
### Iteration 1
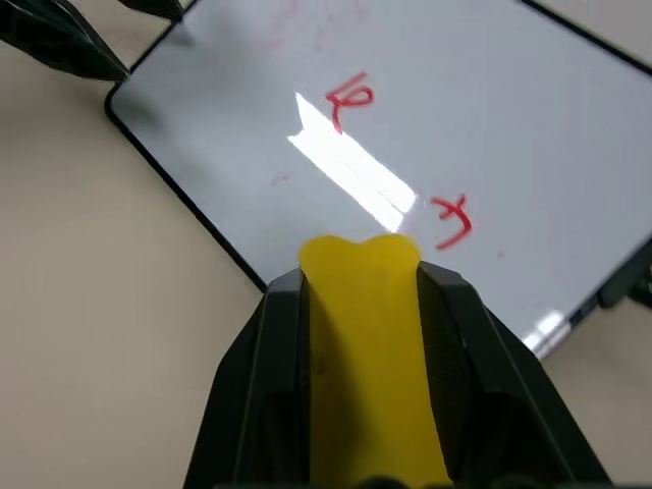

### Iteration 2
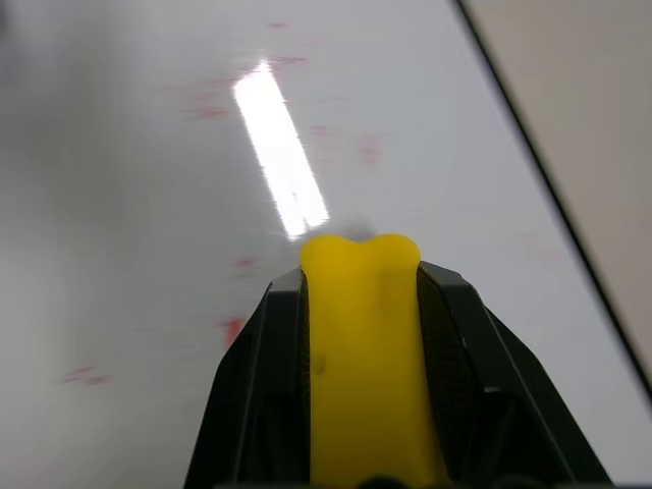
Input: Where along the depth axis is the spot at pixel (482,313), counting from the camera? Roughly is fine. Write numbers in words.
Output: seventy-three millimetres
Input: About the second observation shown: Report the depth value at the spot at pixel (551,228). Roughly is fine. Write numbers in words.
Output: one hundred thirty-two millimetres
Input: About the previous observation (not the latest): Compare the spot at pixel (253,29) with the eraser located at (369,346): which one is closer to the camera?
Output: the eraser located at (369,346)
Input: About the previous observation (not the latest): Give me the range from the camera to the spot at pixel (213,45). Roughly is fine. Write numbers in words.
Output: two hundred thirty-six millimetres
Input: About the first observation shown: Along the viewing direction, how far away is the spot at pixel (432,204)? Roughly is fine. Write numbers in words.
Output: one hundred ninety-three millimetres
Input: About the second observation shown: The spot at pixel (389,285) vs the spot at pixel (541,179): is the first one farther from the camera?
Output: no
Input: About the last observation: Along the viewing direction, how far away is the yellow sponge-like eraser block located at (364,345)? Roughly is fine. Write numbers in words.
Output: eighty-five millimetres
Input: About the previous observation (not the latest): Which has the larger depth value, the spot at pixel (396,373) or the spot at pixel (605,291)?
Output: the spot at pixel (605,291)
